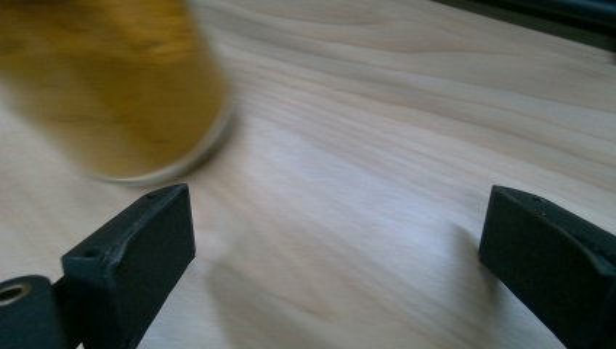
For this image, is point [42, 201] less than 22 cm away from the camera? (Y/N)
Y

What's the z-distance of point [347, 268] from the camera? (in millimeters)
approx. 97 mm

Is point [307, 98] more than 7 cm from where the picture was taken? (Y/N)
Y

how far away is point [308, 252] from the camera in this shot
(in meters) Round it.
approx. 0.10 m

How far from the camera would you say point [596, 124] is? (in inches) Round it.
approx. 4 in

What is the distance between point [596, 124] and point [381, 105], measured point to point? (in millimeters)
approx. 75 mm

